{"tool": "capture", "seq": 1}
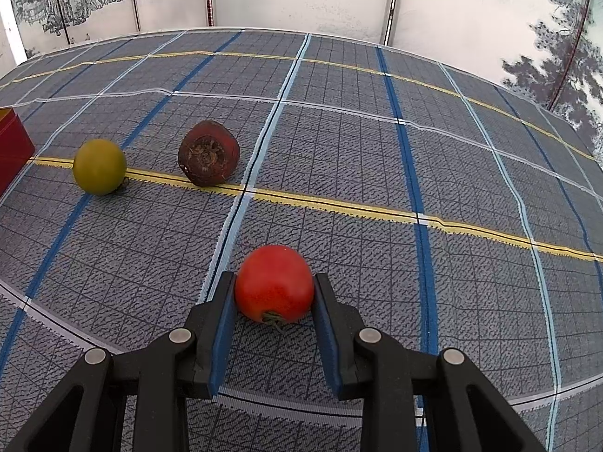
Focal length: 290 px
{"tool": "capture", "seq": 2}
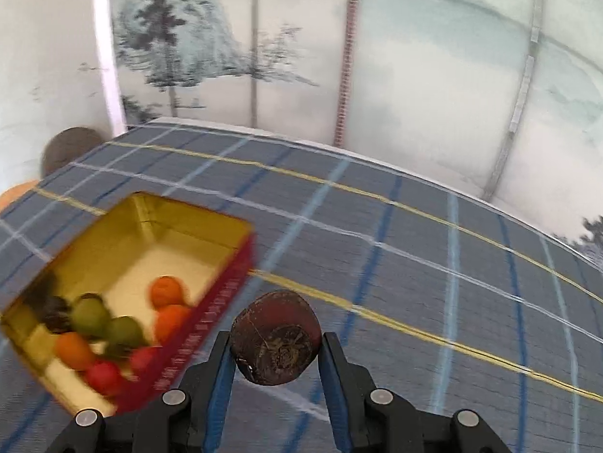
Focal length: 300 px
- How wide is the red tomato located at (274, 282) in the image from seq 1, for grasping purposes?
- ~0.029m.
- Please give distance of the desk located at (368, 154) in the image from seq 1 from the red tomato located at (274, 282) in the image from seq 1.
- ~0.130m.
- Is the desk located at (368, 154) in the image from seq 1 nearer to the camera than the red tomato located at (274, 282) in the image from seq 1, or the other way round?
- The red tomato.
